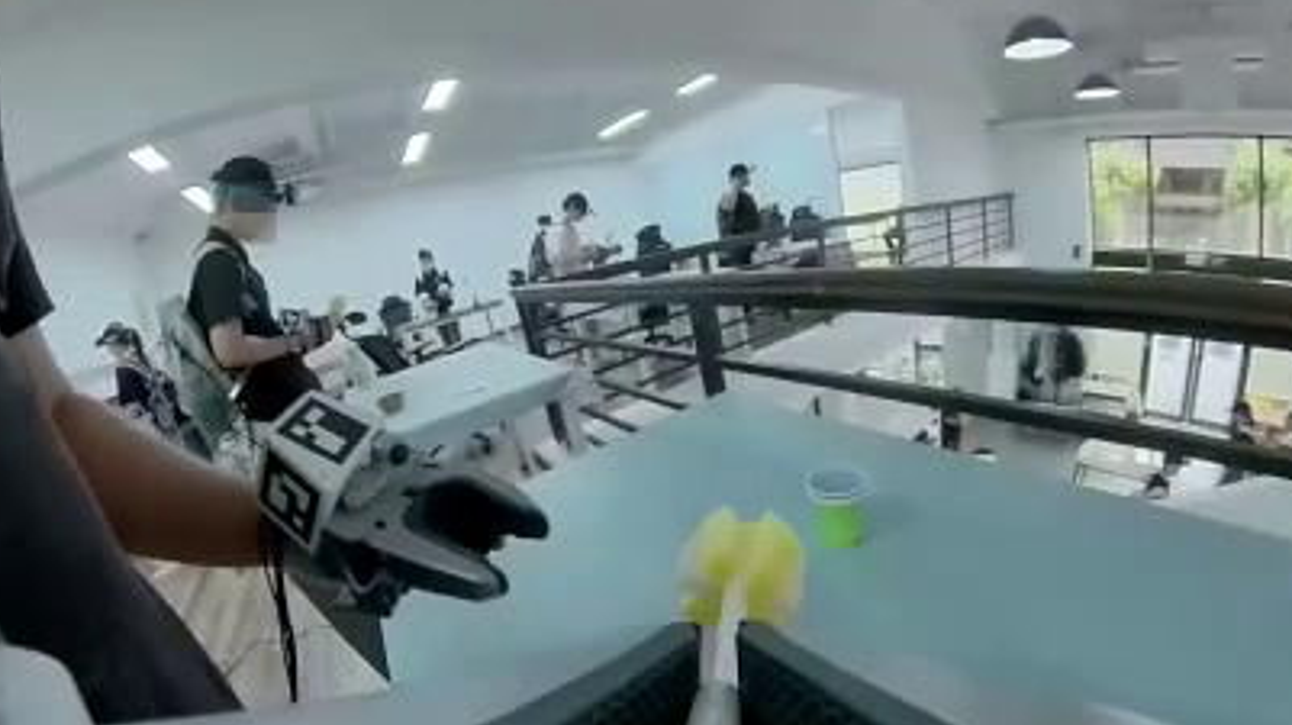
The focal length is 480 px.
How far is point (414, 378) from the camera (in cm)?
195.6
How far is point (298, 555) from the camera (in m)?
0.267
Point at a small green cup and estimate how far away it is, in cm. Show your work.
Position in the image: (839, 488)
Opposite edges: (837, 465), (837, 546)
Span in pixels = 546 − 465 = 81 px
True span ≈ 9.7 cm
Distance from the camera = focal length × true span ÷ span in pixels = 480 × 9.7 ÷ 81 = 57.5 cm
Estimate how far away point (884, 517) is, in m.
0.603
